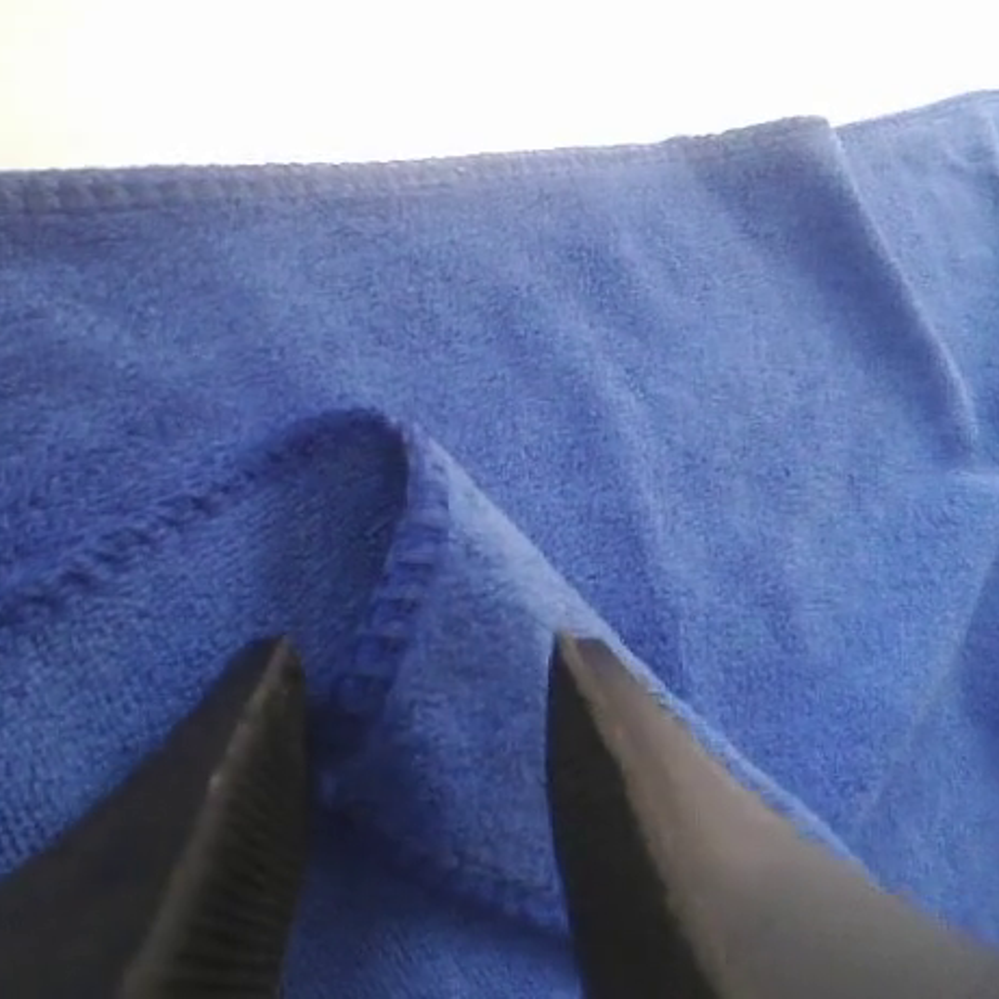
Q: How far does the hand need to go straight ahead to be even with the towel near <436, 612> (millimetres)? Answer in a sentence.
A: Only counting the approach direction, the towel near <436, 612> is forward of the fingertip plane by 12 mm.
